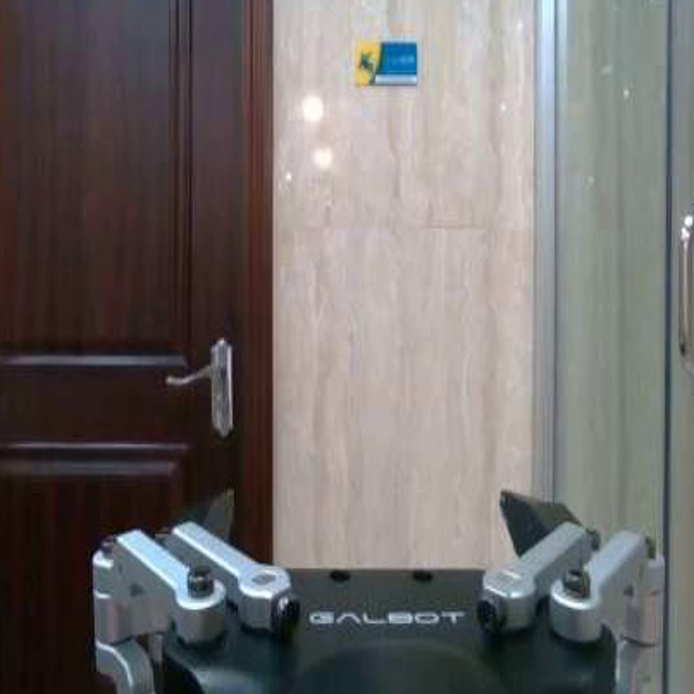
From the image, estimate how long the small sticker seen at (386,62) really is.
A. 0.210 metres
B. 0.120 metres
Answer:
B. 0.120 metres
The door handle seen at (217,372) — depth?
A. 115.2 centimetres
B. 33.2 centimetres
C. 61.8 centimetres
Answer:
A. 115.2 centimetres
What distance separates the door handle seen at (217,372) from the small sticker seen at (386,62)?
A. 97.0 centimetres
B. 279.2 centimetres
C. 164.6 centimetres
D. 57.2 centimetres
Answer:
D. 57.2 centimetres
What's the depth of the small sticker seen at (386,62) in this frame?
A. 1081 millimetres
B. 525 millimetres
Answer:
A. 1081 millimetres
